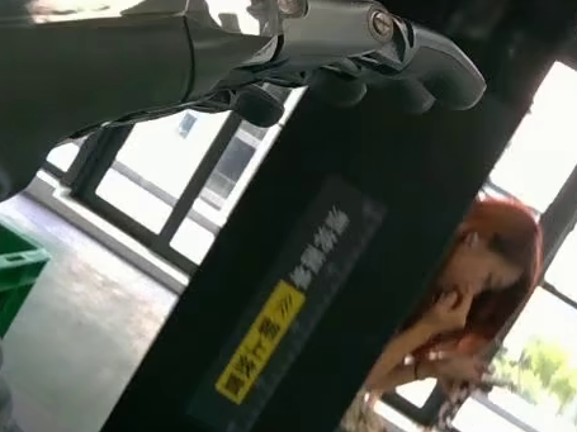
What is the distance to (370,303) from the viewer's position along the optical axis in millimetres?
252

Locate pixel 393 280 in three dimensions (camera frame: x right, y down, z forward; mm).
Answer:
(48, 29, 248)

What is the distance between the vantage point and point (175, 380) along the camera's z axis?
0.288 m

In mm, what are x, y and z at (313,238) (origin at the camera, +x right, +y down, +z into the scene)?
(13, 11, 263)

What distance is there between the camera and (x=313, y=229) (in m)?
0.263

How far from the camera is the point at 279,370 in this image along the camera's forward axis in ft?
0.879

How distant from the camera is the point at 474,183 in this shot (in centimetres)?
23.4

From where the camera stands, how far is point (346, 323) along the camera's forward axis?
25.6cm

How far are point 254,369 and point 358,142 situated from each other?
120 mm

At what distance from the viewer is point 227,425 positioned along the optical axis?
0.911 feet

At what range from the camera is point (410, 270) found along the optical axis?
0.245 metres

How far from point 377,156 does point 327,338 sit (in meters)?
0.088

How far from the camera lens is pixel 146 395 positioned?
29.4 cm

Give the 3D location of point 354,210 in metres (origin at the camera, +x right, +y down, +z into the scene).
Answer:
(0.031, -0.003, 0.256)
